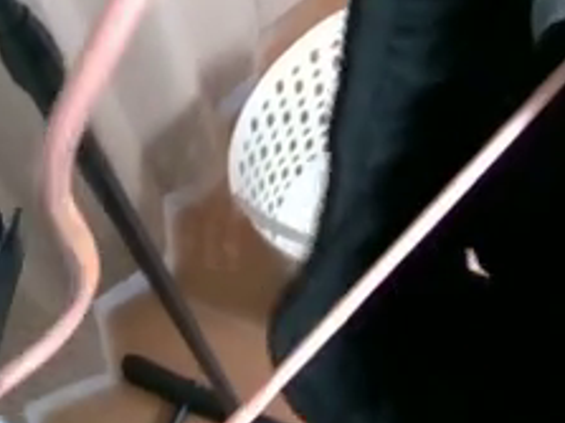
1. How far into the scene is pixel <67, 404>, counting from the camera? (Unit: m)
Seen from the camera, pixel <67, 404> lies at a depth of 1.246 meters.
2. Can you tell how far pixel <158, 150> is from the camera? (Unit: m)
The distance between the lens and pixel <158, 150> is 1.293 meters.
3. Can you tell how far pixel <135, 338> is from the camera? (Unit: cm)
Measured from the camera, pixel <135, 338> is 130.0 centimeters away.
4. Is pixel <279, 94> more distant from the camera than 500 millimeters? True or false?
true
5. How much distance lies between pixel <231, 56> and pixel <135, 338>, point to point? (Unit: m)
The straight-line distance between pixel <231, 56> and pixel <135, 338> is 0.494 meters.
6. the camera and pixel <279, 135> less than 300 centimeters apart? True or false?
true
